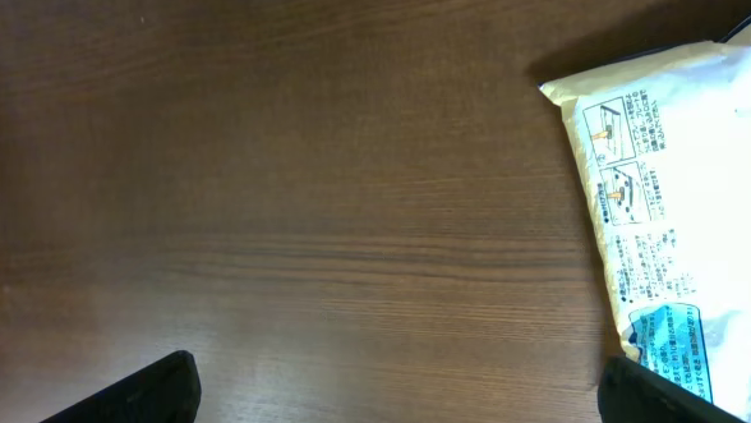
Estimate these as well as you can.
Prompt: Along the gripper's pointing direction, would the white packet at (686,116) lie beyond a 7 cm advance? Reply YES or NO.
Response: YES

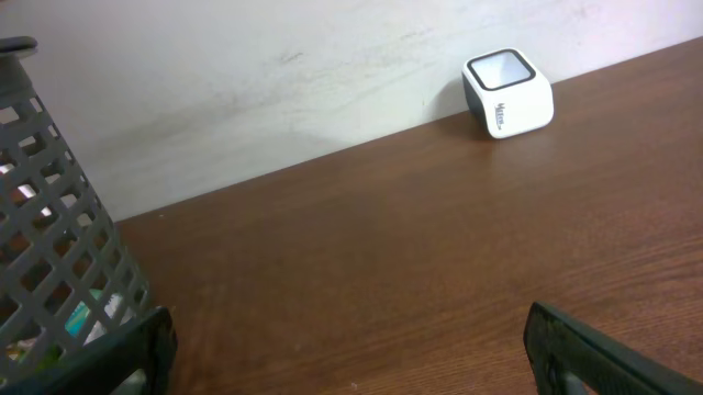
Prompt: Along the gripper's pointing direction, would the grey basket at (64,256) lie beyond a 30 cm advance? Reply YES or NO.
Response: NO

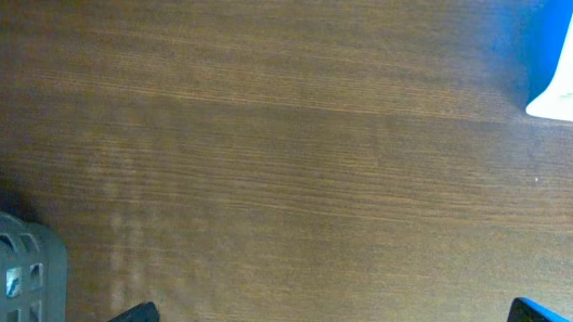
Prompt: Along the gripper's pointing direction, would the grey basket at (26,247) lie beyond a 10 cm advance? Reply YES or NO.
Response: YES

